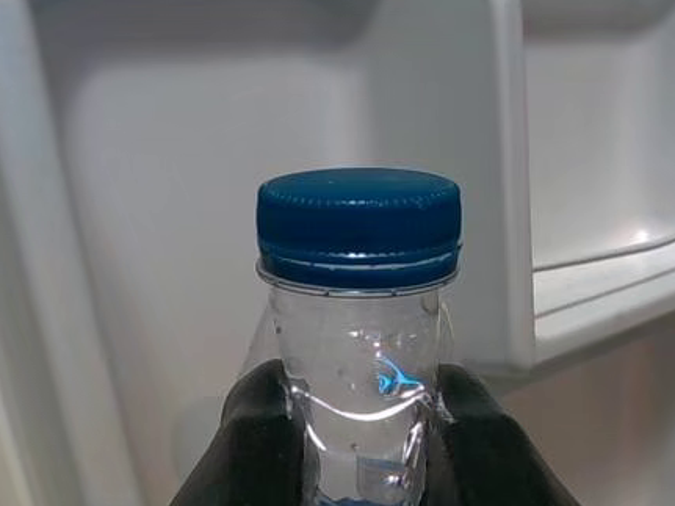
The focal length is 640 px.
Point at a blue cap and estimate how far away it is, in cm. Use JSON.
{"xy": [359, 224], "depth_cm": 7.6}
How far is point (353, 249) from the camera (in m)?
0.077
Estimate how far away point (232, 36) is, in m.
0.187
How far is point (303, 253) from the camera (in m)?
0.079
